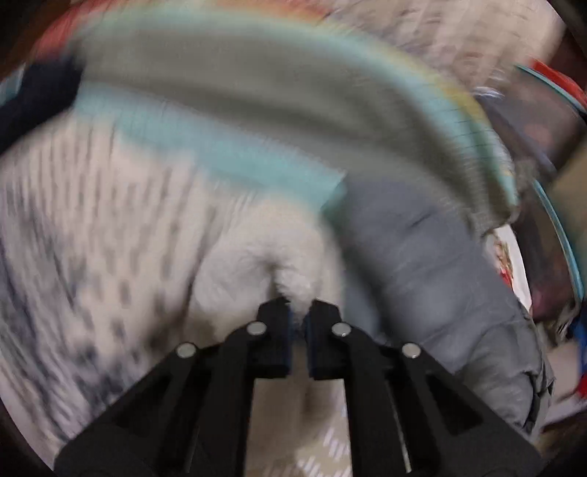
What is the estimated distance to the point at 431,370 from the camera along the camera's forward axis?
0.057 metres

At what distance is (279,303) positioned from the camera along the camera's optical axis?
0.103 metres

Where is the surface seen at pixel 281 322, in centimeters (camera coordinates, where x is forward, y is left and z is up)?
(9.0, 0.6, -3.8)

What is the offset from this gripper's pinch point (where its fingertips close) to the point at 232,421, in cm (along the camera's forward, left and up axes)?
(-8.9, 1.7, -1.1)

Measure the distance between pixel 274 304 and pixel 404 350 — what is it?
62 millimetres

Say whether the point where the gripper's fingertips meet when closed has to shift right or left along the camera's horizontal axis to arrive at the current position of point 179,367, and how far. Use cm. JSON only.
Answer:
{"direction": "left", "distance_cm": 4.0}

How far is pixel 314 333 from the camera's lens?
8.4cm

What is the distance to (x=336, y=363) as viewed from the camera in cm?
6.9

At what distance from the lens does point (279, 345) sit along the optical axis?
7.8 centimetres

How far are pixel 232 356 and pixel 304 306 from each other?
4.8cm

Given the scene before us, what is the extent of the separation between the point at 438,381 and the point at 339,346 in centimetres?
4.0

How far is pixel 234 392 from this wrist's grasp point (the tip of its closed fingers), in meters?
0.081

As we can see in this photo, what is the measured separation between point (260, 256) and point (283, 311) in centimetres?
3.7

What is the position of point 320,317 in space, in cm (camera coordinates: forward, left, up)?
(9.3, -1.1, -3.7)

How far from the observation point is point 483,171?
37.2 centimetres

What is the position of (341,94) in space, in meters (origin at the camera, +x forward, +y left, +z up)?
(0.308, -0.073, 0.223)

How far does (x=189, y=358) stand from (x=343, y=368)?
5.4 cm

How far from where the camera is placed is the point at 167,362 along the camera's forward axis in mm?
60

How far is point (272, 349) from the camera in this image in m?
0.075

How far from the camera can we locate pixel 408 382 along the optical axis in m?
0.055
